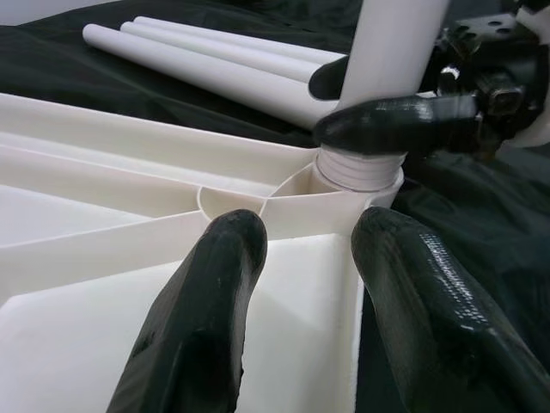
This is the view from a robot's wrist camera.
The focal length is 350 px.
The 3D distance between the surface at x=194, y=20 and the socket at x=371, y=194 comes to 17.3 inches.
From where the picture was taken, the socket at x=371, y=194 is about 7.9 inches away.
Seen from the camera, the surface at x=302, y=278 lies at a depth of 7.1 inches.
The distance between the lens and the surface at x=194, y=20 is 19.9 inches.
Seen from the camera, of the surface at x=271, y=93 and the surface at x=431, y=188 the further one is the surface at x=271, y=93.
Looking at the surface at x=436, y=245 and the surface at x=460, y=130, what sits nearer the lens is the surface at x=436, y=245.
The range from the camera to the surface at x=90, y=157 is 9.6 inches.
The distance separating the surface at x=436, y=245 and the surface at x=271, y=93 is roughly 9.6 inches.
